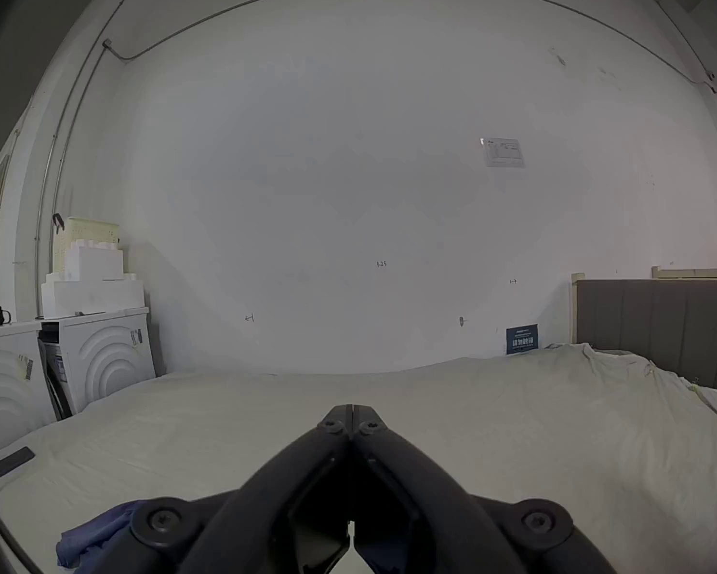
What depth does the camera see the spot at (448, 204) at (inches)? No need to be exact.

46 in

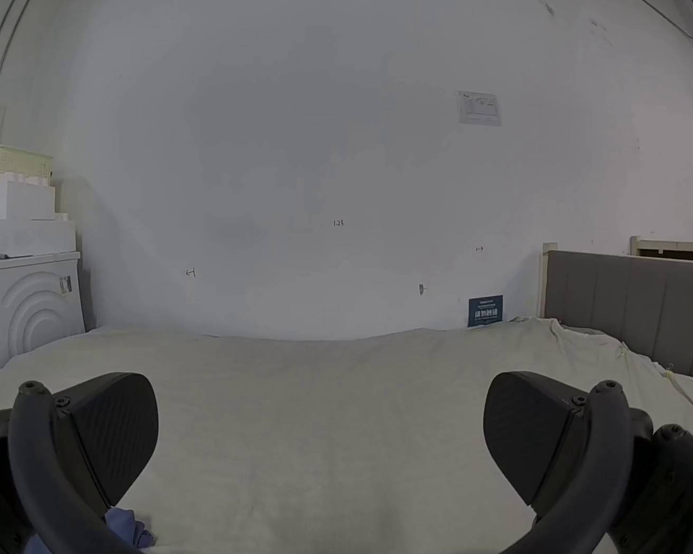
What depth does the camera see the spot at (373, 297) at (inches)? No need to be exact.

49 in

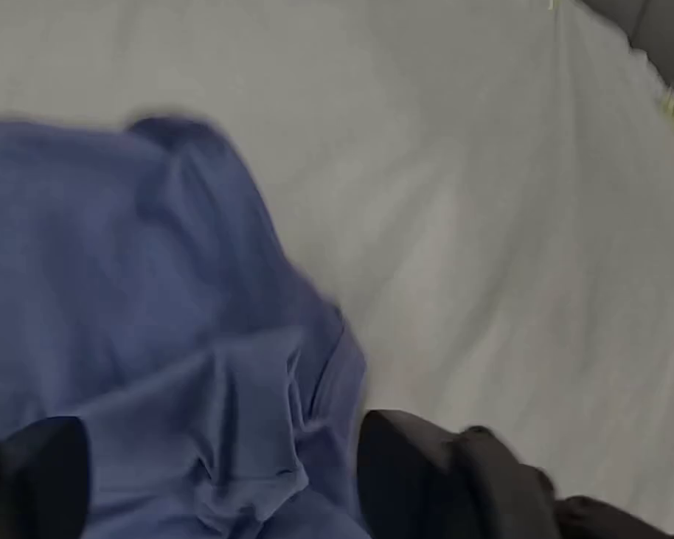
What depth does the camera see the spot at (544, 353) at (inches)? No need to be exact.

8 in

